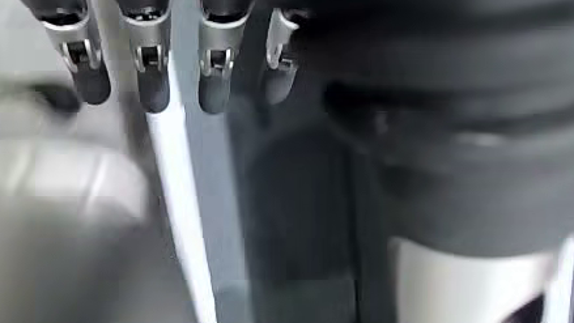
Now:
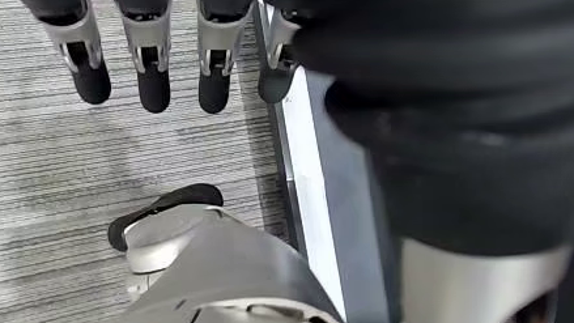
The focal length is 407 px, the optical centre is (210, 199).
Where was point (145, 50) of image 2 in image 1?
on the gripper
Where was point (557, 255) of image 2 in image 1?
on the gripper
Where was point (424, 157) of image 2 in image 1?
on the gripper
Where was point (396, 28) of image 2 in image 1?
on the gripper
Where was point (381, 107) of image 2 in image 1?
on the gripper
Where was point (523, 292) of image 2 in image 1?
on the gripper
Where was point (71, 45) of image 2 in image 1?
on the gripper
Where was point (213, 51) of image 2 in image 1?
on the gripper
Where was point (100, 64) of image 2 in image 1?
on the gripper
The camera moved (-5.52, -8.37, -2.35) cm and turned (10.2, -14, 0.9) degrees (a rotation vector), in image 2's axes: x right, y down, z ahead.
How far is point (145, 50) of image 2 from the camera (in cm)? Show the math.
Same point in image 1: it moves with the camera, so can't triangulate
Estimated depth ≈ 15.4 cm
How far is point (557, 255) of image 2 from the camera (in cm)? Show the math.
Same point in image 1: it moves with the camera, so can't triangulate
Estimated depth ≈ 6.9 cm
